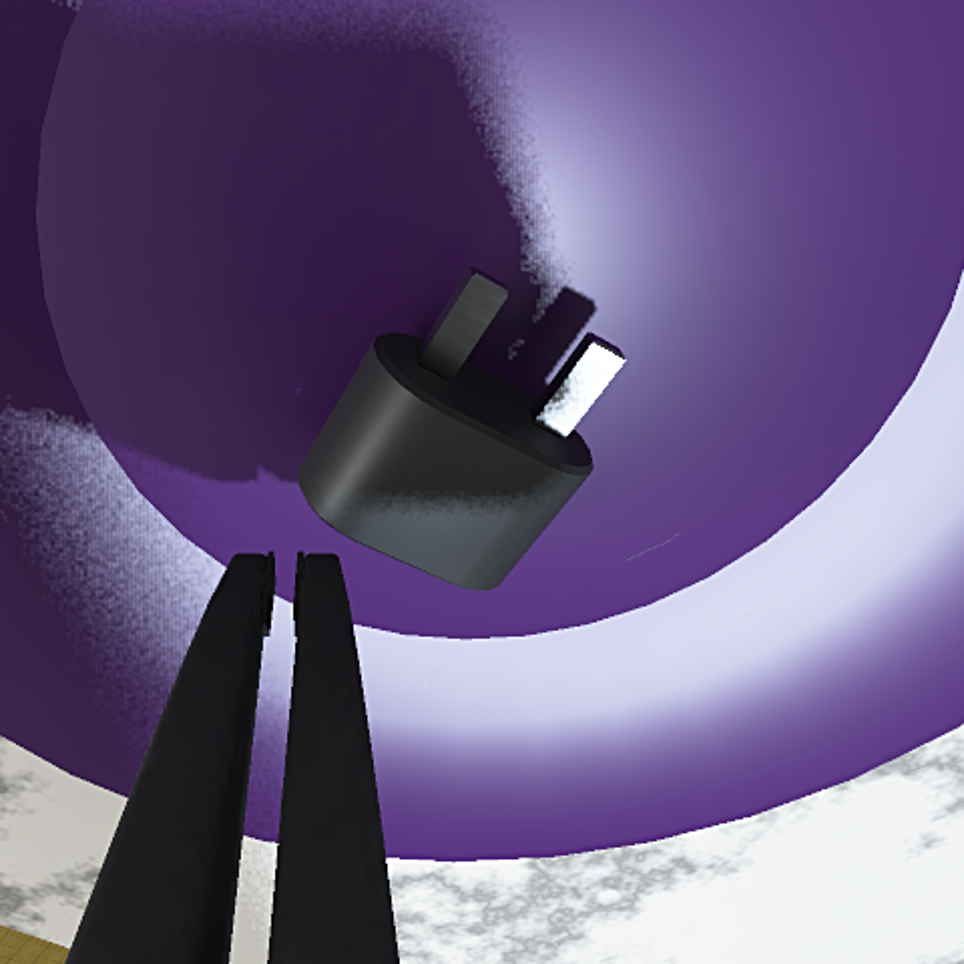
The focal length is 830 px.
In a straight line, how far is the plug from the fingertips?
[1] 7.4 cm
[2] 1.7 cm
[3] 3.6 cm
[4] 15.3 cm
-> 3
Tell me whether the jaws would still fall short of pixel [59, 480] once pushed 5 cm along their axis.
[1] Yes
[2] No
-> 2
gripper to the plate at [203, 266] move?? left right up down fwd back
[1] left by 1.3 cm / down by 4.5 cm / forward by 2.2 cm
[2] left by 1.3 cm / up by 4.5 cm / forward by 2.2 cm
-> 2
